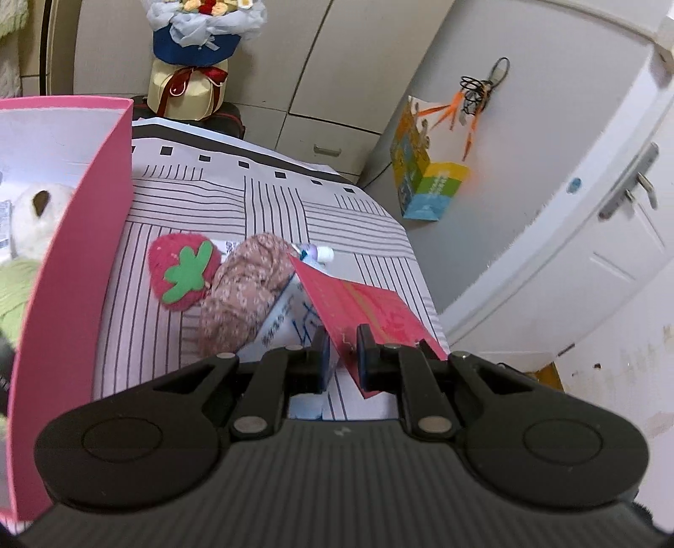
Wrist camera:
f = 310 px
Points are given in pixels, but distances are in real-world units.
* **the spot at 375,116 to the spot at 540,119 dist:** 59.6cm
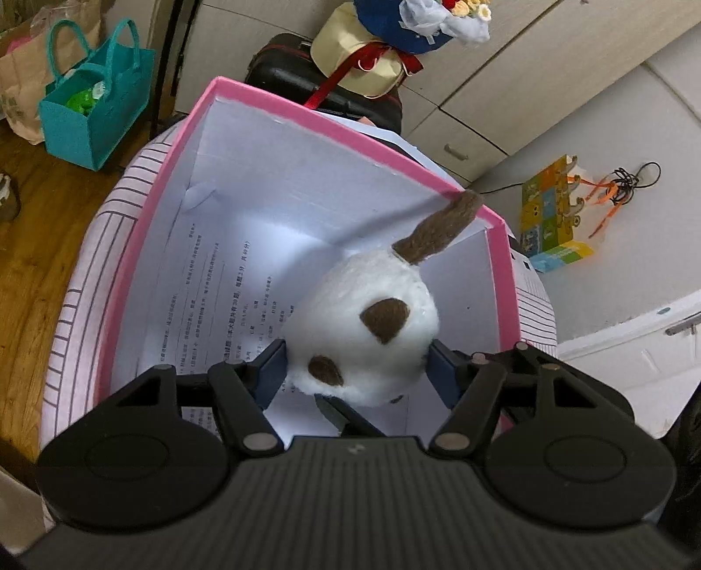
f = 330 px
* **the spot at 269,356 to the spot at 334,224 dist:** 12.7cm
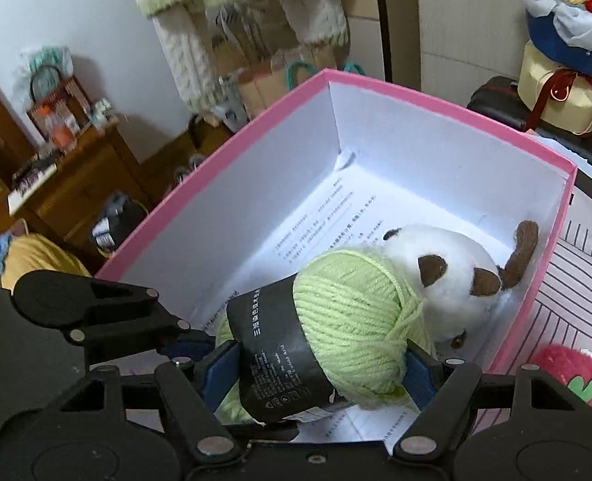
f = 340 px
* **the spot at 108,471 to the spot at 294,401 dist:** 9.4cm
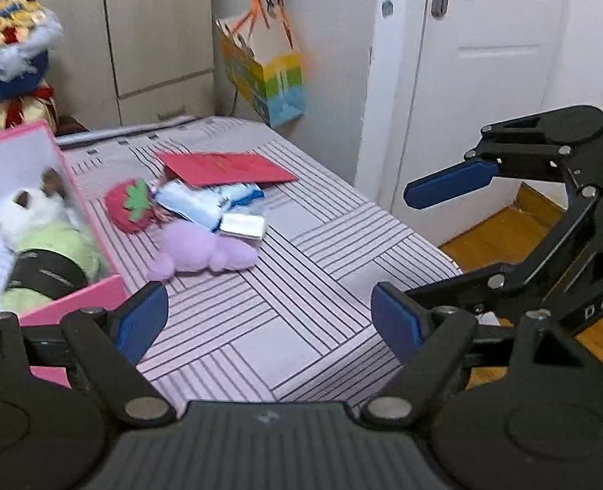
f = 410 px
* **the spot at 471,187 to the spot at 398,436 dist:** 19.9cm
